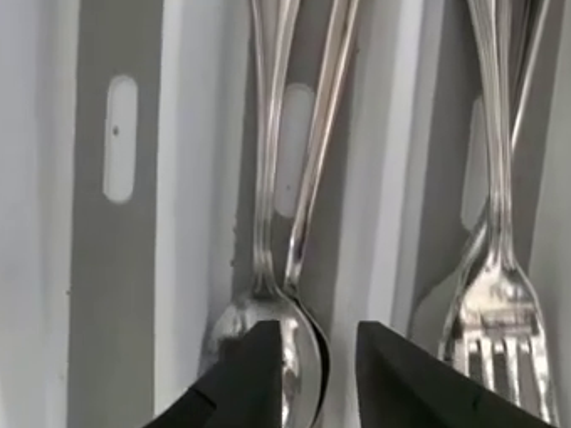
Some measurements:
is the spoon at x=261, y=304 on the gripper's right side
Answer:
no
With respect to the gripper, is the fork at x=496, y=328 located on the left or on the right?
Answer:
The fork at x=496, y=328? right.
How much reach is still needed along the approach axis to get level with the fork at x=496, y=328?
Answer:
Roughly 41 mm.
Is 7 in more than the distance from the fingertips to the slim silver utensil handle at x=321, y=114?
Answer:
yes
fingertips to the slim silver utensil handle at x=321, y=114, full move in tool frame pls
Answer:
Move the gripper 6 mm to the right, 38 mm up and 78 mm forward.
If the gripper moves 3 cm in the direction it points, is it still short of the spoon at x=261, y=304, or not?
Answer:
yes
